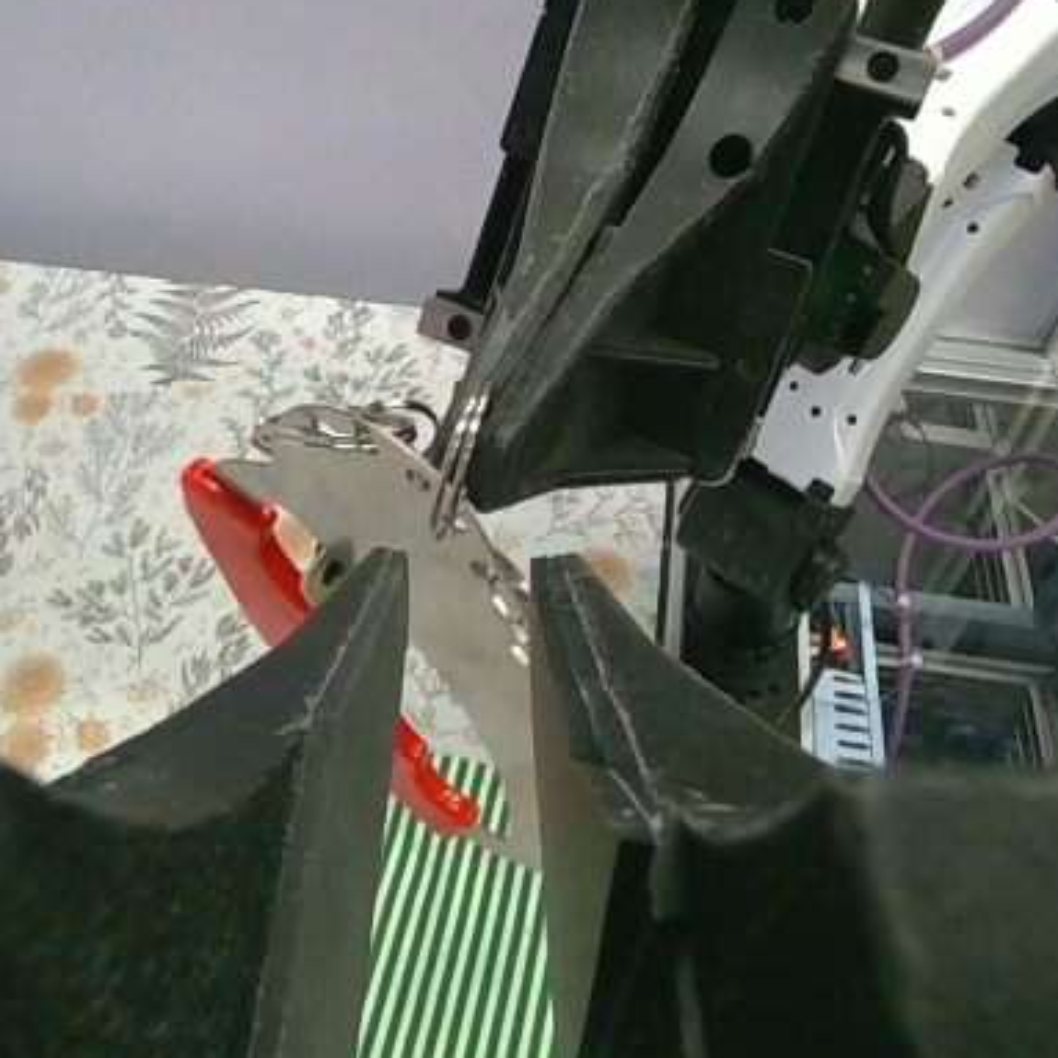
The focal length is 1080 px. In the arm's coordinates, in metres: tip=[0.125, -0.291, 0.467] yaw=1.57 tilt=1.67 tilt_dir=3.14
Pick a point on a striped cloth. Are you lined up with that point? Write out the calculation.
Striped cloth: at (459, 1017)
Going straight down, the gripper lands: below the picture
Offset right in the picture ≈ 0.001 m
Offset up in the picture ≈ 0.078 m
Picture right, in the arm's axes = (cos(yaw), sin(yaw)) = (cos(1.57), sin(1.57)) = (0.001, 1.000)
Picture up, in the arm's axes = (-sin(yaw), cos(yaw)) = (-1.000, 0.001)
Move = offset right × picture right + offset up × picture up = 0.001 × (0.001, 1.000) + 0.078 × (-1.000, 0.001) = (-0.078, 0.001) m
Goal = tip + move = (0.125, -0.291) + (-0.078, 0.001) = (0.047, -0.290) m
Distance to move = √((-0.078)² + 0.001²) = 0.078 m
Lined up (within 0.02 m)? 0.078 ≥ 0.02, so no
